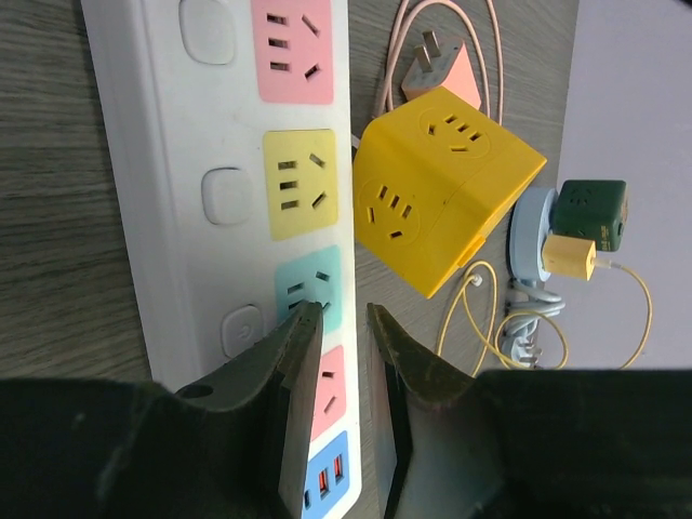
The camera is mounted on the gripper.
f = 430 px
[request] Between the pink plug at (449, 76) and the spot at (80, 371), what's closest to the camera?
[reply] spot at (80, 371)
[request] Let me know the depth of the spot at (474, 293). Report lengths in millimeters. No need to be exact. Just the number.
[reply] 378
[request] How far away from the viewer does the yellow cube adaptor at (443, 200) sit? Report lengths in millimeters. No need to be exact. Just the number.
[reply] 155
